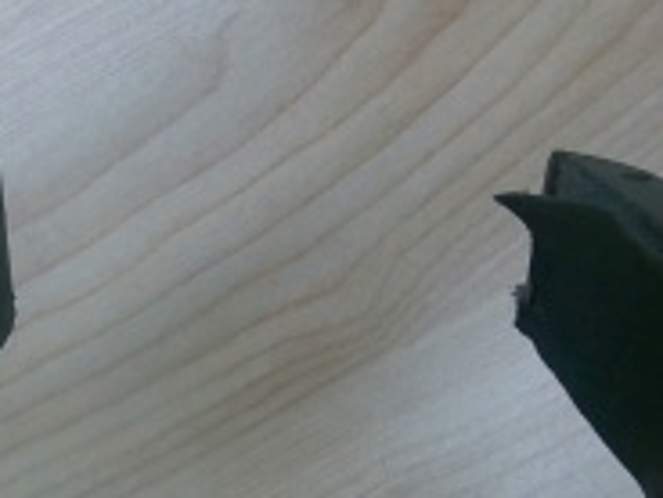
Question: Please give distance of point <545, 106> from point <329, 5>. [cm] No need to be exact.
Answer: ~5 cm

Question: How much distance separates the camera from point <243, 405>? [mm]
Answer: ~172 mm

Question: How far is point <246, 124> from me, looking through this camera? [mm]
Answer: ~179 mm

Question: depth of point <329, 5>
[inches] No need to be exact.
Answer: ~7 in

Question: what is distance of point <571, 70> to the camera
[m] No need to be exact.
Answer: ~0.19 m

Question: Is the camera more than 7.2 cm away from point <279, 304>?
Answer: yes

